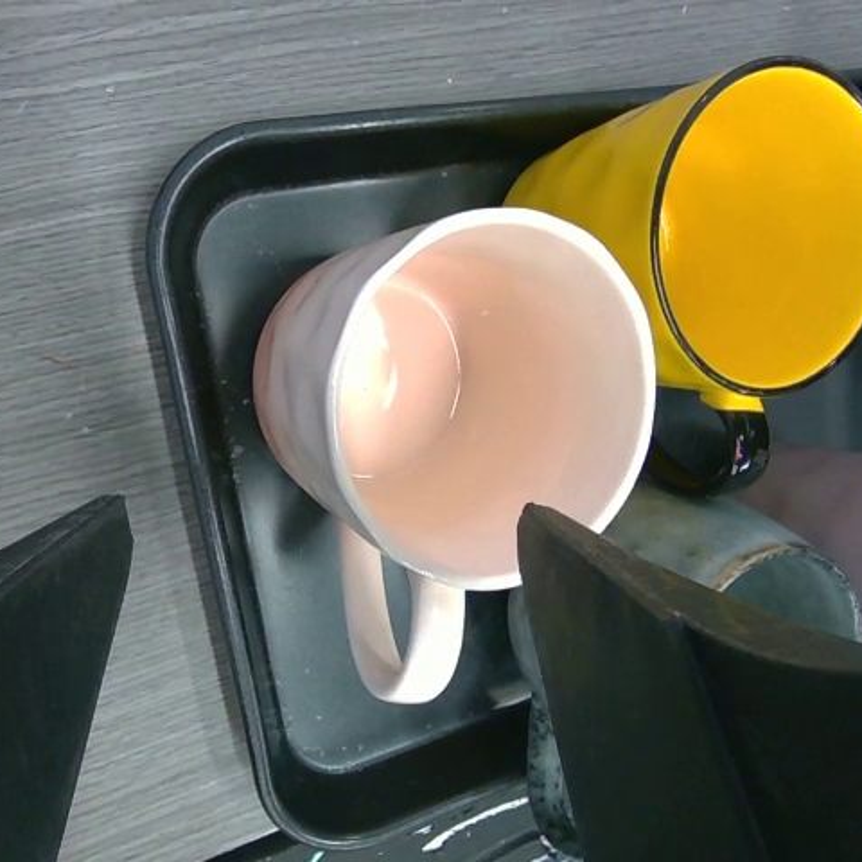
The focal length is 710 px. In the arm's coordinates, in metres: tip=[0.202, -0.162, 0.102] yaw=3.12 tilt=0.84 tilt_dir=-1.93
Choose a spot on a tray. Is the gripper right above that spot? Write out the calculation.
Tray: at (207, 216)
Spot straight below the gripper: (233, 459)
Gap right in the image ≈ -0.010 m
Gap up in the image ≈ 0.077 m
Image right, in the arm's axes = (cos(yaw), sin(yaw)) = (cos(3.12), sin(3.12)) = (-1.000, 0.022)
Image up, in the arm's axes = (-sin(yaw), cos(yaw)) = (-0.022, -1.000)
Move = gap right × image right + gap up × image up = -0.010 × (-1.000, 0.022) + 0.077 × (-0.022, -1.000) = (0.008, -0.077) m
Goal = tip + move = (0.202, -0.162) + (0.008, -0.077) = (0.210, -0.239) m
Length of the move = √(0.008² + (-0.077)²) = 0.077 m
Lined up (within 0.02 m)? 0.077 ≥ 0.02, so no
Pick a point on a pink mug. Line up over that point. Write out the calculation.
Pink mug: at (476, 395)
Spot straight below the gripper: (233, 459)
Gap right in the image ≈ 0.077 m
Gap up in the image ≈ 0.022 m
Image right, in the arm's axes = (cos(yaw), sin(yaw)) = (cos(3.12), sin(3.12)) = (-1.000, 0.022)
Image up, in the arm's axes = (-sin(yaw), cos(yaw)) = (-0.022, -1.000)
Move = gap right × image right + gap up × image up = 0.077 × (-1.000, 0.022) + 0.022 × (-0.022, -1.000) = (-0.077, -0.020) m
Goal = tip + move = (0.202, -0.162) + (-0.077, -0.020) = (0.125, -0.182) m
Length of the move = √((-0.077)² + (-0.020)²) = 0.080 m
Already lined up (within 0.02 m)? 0.080 ≥ 0.02, so no
